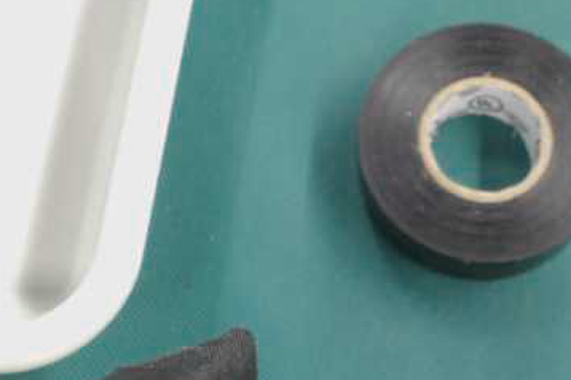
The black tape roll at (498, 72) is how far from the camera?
approximately 282 millimeters
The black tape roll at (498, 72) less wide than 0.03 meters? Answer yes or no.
no
